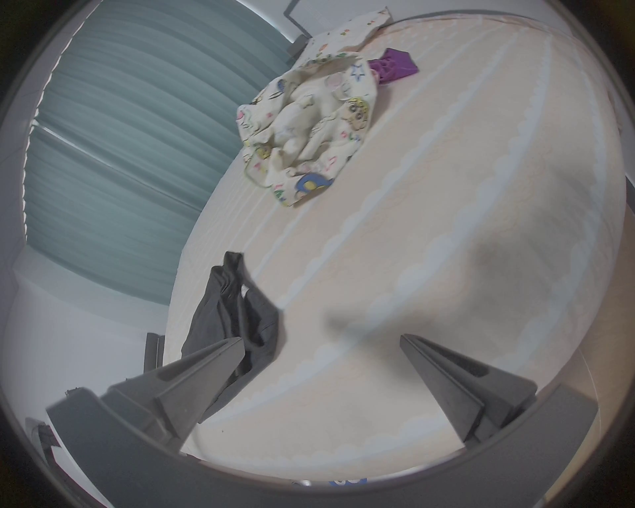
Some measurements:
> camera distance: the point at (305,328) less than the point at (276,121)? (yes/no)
Yes
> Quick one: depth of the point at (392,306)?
About 10.6 cm
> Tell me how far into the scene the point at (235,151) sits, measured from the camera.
About 127.0 cm
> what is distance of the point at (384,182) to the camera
About 14.8 cm
